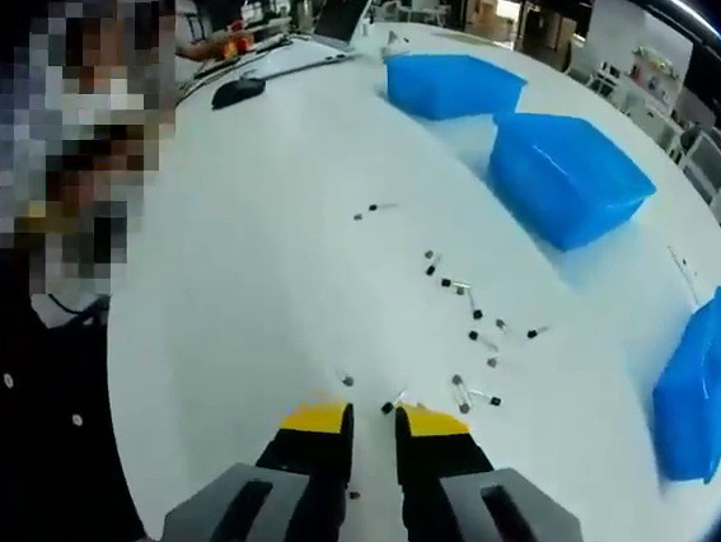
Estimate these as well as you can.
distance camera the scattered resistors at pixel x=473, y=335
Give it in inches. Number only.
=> 5.3
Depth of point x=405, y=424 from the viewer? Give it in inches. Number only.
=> 3.5
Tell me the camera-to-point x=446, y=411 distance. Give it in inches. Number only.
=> 4.6
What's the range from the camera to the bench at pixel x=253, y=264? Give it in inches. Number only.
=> 6.8
